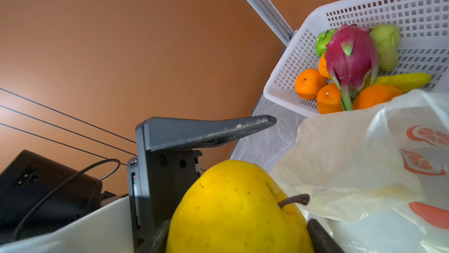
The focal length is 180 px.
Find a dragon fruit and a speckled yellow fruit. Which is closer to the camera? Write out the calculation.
Dragon fruit: pixel (351, 54), depth ≈ 32.2 cm
Speckled yellow fruit: pixel (240, 245), depth ≈ 6.7 cm
Compare the depths: 6.7 < 32.2
Answer: speckled yellow fruit
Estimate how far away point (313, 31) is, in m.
0.509
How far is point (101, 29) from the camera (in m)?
0.482
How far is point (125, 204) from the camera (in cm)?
11.8
